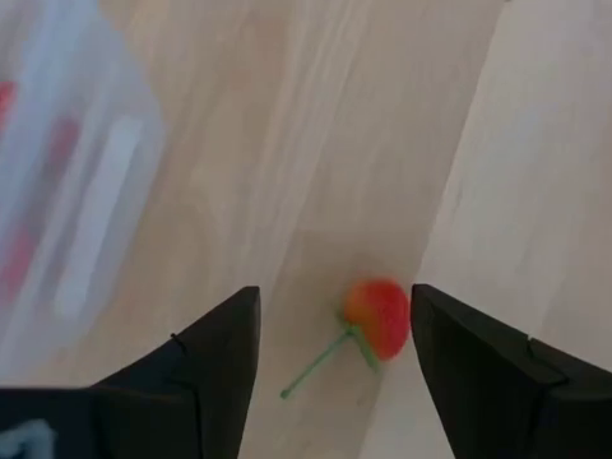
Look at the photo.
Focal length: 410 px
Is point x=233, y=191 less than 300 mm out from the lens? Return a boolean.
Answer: True
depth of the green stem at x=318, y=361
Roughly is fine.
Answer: 147 mm.
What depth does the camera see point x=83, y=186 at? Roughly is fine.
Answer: 162 mm.
